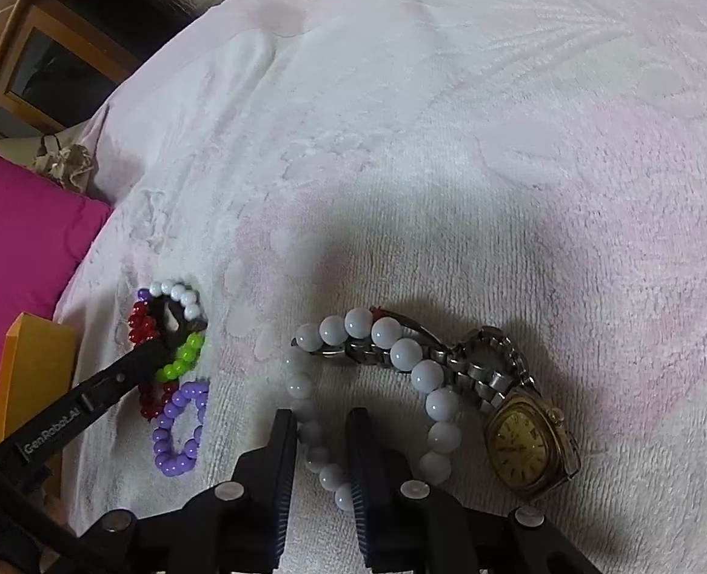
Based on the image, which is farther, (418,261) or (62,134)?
(62,134)

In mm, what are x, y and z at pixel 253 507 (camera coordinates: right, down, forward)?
(-21, 48, 69)

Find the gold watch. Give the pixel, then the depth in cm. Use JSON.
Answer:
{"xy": [525, 442], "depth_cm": 8.0}

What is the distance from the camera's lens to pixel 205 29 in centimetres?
39.6

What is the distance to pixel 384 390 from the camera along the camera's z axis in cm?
11.7

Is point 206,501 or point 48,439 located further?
point 48,439

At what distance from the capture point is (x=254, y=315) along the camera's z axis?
16.2cm

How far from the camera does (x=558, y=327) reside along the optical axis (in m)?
0.095

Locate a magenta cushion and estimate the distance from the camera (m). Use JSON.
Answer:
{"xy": [3, 260], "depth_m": 0.366}

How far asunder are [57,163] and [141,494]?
591 mm

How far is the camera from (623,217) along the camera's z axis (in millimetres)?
95

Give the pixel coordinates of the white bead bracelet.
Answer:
[392, 348]

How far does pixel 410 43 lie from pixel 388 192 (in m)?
0.135

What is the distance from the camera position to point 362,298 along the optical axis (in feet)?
0.443

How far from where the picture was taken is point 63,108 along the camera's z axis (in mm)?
699

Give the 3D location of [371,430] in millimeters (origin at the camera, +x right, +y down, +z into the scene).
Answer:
(6, 40, 99)

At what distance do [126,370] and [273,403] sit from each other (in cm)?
10.3

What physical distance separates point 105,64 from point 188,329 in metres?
0.831

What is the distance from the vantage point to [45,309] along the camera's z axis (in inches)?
15.85

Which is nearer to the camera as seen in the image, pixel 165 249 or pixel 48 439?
pixel 48 439
